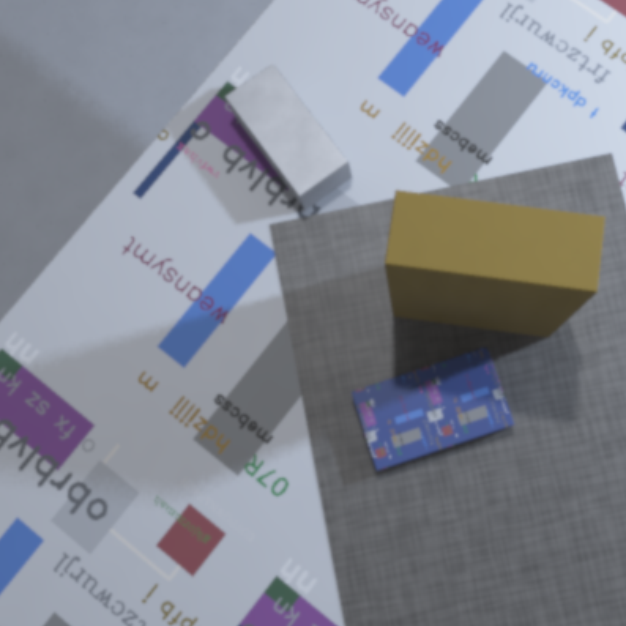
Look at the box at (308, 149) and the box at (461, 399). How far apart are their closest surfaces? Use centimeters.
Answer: 18.2
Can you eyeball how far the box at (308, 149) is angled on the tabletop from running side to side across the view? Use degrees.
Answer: 55
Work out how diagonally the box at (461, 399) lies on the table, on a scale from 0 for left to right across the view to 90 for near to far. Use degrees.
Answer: 17
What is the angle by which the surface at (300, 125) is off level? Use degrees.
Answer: 0
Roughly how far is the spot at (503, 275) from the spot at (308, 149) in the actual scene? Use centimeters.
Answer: 27.8
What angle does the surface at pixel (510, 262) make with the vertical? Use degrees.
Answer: 90
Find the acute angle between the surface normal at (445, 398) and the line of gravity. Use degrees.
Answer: 0
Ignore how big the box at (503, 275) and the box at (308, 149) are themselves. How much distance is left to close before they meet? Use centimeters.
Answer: 9.5
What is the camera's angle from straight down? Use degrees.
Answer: 13
